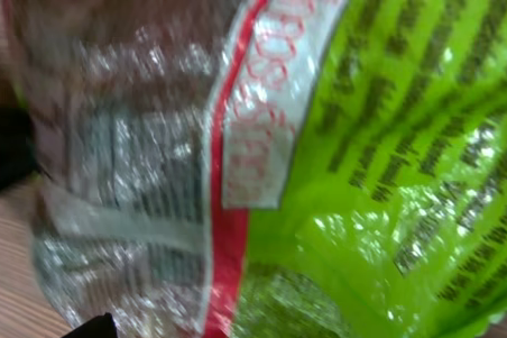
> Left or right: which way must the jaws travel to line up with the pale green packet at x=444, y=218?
right
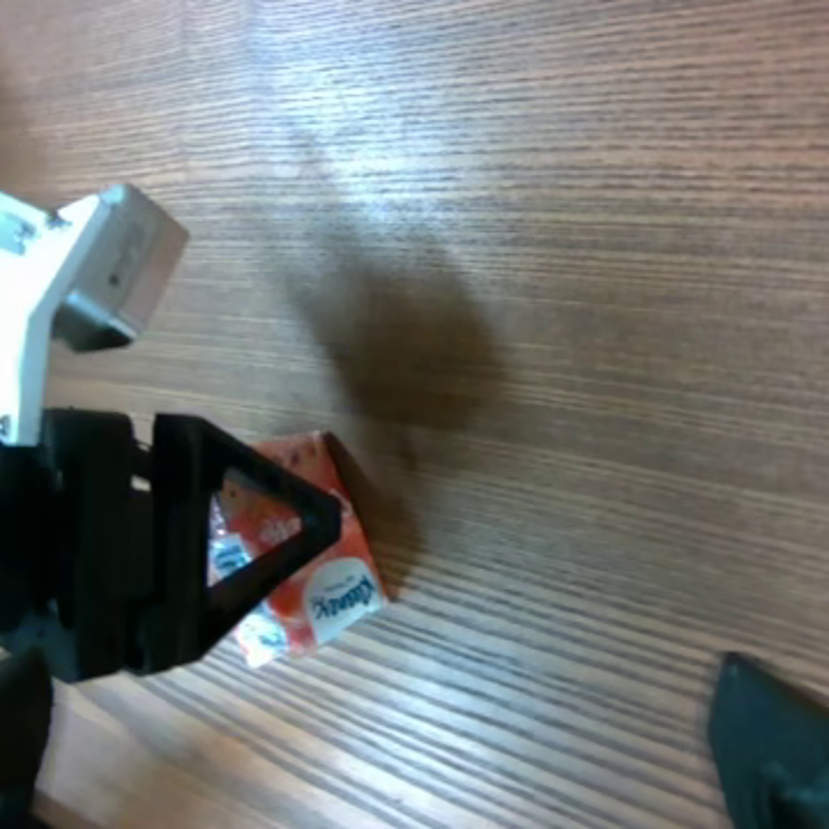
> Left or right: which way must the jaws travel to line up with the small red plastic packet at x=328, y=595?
left
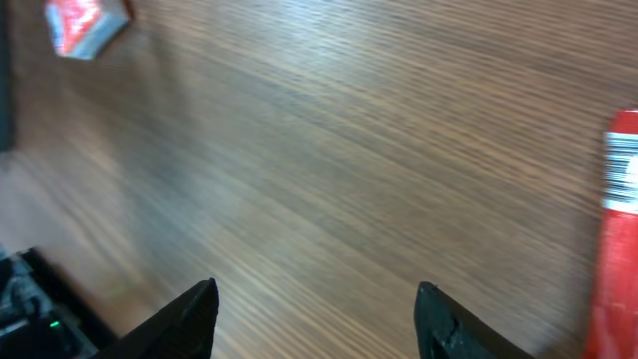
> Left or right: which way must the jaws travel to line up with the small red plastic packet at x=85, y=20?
left
